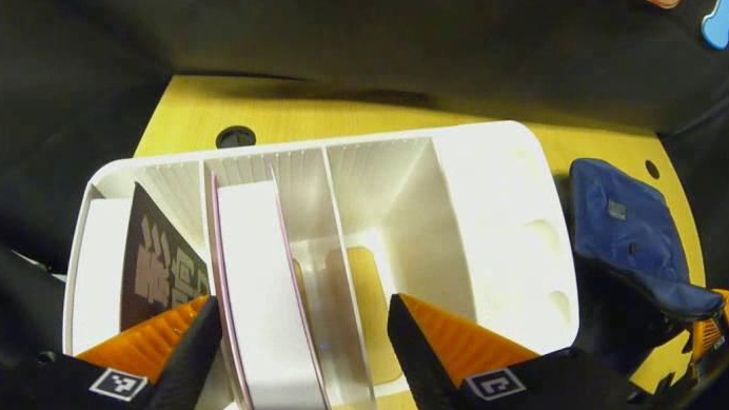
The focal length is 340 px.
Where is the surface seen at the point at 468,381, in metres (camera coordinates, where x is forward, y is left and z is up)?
(0.080, -0.031, -0.057)

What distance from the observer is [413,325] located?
0.129m

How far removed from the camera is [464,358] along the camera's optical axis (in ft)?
0.321

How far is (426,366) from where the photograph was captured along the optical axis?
0.335ft

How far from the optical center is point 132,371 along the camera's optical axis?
72 mm

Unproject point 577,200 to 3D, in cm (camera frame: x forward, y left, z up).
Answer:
(35.9, -26.6, -0.6)

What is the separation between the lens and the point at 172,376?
0.078 meters

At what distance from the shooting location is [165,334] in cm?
10.0

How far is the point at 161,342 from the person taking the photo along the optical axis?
0.095 metres

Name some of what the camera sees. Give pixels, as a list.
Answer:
- white plastic bookshelf (496, 215)
- white-edged book (276, 328)

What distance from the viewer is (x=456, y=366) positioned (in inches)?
3.68
